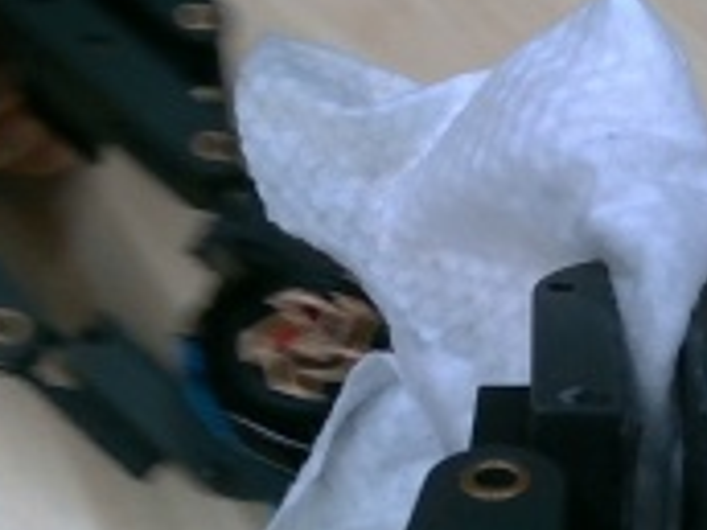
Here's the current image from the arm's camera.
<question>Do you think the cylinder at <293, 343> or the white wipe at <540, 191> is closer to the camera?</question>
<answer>The white wipe</answer>
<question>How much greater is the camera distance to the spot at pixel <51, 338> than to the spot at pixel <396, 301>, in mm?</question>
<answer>27 mm</answer>
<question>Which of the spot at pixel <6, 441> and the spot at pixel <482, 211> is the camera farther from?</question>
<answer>The spot at pixel <6, 441></answer>
